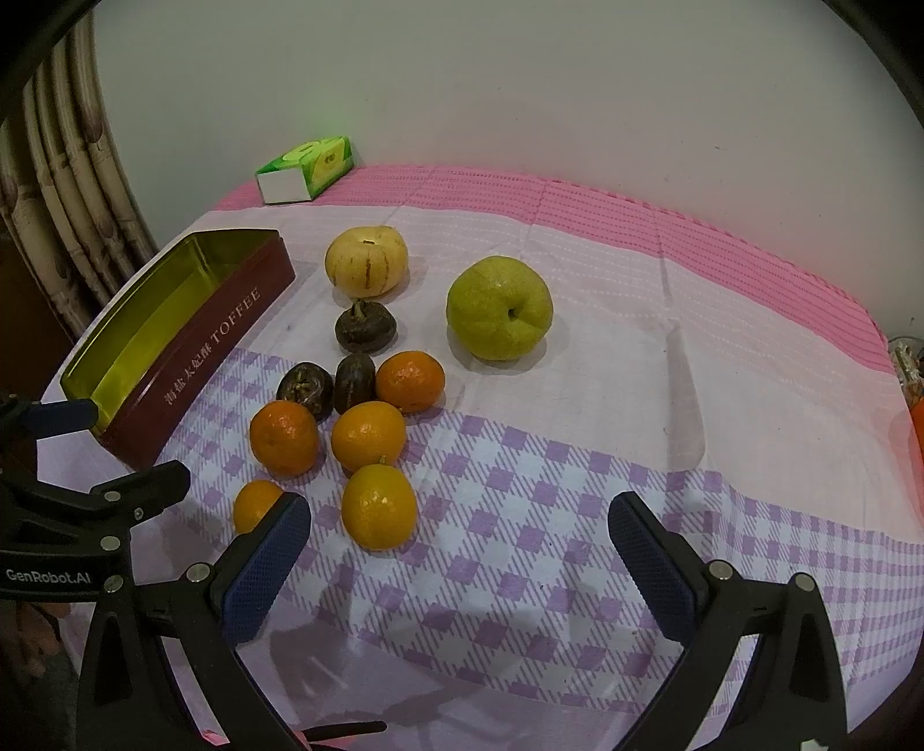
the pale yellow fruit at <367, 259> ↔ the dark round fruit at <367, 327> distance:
51 mm.
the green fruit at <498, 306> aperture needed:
58 mm.
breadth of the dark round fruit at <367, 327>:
36 mm.
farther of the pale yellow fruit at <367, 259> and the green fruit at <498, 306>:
The pale yellow fruit.
